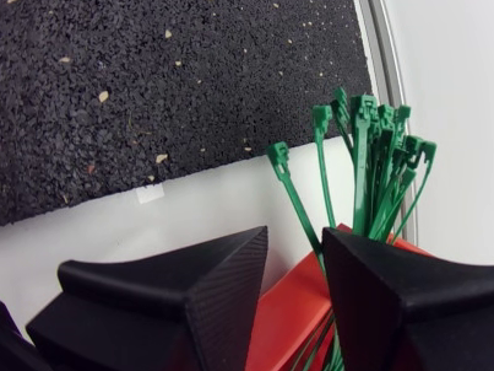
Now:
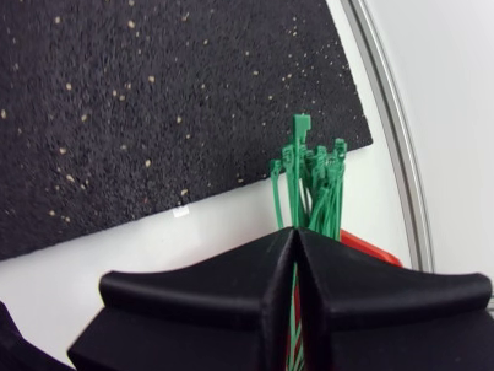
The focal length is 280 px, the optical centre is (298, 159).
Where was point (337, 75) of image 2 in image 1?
[351, 41]
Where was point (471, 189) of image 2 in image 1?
[467, 190]
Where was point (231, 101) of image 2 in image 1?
[243, 30]
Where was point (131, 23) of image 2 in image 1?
out of view
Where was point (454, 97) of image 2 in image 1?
[461, 90]
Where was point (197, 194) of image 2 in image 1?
[184, 165]
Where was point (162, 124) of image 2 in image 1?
[140, 36]
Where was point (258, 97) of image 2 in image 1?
[276, 37]
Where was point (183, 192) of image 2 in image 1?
[159, 158]
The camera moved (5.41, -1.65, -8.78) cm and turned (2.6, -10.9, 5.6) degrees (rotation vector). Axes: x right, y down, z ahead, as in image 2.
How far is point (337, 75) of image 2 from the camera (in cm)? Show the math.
In image 1: (351, 41)
Lens distortion: too large to triangulate
Depth ≈ 39.8 cm
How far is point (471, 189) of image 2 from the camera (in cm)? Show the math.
In image 1: (467, 190)
Lens distortion: too large to triangulate
Depth ≈ 44.4 cm
